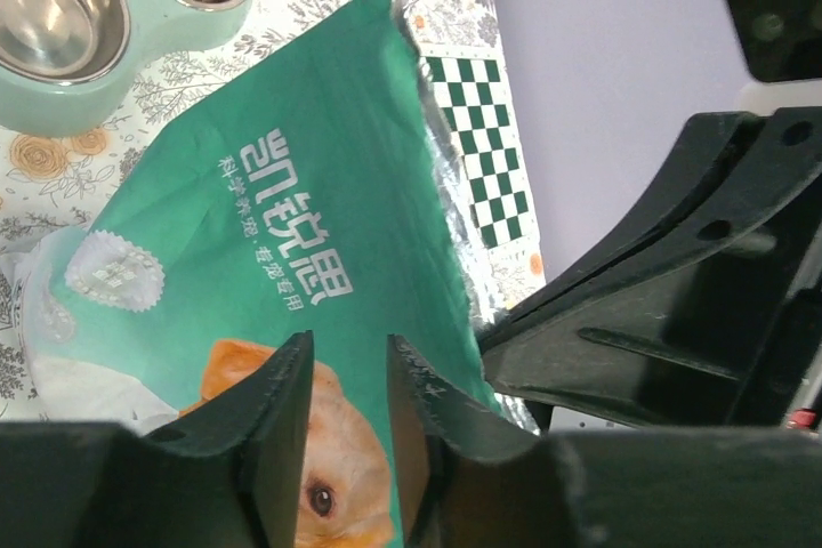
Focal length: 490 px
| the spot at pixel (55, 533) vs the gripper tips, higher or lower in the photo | lower |
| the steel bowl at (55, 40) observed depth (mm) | 387 |
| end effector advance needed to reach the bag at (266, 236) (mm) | 40 |
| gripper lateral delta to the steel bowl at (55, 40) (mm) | left by 237 |
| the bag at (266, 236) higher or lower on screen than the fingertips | higher |
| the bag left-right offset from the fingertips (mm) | left by 29 |
